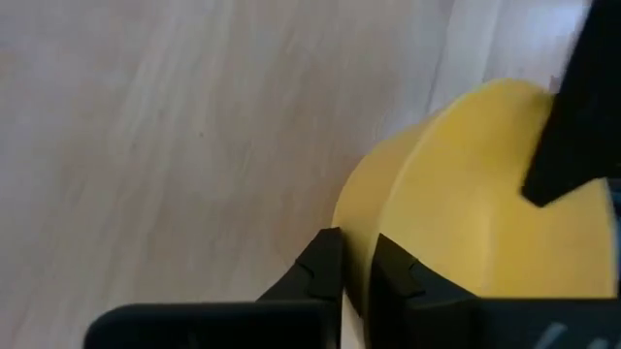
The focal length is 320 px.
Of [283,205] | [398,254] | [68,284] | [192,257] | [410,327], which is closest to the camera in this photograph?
[410,327]

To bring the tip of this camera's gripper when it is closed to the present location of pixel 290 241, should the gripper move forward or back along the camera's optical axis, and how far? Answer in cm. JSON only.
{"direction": "forward", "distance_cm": 3.3}

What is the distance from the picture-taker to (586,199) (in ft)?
0.445

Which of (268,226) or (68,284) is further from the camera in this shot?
(268,226)

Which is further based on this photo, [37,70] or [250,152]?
[250,152]

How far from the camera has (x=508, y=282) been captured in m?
0.143

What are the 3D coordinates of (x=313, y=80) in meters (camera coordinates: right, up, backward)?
(0.000, 0.046, -0.148)

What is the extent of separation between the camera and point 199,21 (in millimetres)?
119

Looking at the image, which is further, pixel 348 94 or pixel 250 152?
pixel 348 94

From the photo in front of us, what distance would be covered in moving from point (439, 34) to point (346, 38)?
7.9 cm

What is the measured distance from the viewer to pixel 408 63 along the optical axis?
184 mm

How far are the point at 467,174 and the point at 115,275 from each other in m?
0.141

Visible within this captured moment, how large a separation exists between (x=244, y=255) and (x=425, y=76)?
0.150 m

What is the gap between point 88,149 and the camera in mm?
101

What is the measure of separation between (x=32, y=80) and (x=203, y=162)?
5.5 cm

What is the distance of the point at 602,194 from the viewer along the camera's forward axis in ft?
0.438

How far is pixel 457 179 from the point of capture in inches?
5.31

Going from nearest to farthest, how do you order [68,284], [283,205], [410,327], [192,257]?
1. [410,327]
2. [68,284]
3. [192,257]
4. [283,205]

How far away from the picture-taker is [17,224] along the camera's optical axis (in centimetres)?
9.2

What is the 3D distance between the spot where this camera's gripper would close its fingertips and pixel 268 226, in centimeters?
4.0

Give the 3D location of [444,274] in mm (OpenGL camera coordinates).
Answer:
(58, -43, -138)

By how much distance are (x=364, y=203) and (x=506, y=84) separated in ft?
0.225

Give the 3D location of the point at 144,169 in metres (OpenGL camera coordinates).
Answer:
(-0.059, 0.003, -0.110)

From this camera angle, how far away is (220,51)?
123mm

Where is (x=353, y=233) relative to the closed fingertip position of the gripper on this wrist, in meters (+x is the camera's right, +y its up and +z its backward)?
(0.002, 0.003, 0.017)

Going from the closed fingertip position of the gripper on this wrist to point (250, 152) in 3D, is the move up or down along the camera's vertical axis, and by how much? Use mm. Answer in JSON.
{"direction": "up", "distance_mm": 30}
